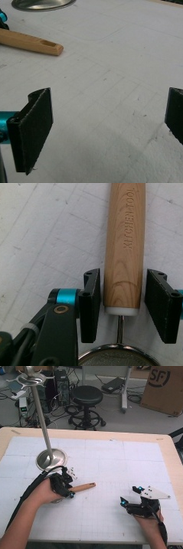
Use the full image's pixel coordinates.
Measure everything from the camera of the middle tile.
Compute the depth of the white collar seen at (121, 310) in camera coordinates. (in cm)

roughly 8.2 centimeters

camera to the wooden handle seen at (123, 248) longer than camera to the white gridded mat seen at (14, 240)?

no

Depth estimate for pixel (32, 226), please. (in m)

roughly 0.119 meters

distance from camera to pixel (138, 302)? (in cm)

roughly 8.2 centimeters

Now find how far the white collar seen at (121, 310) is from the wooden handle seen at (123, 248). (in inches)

roughly 1.2 inches

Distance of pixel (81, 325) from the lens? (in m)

roughly 0.072 meters

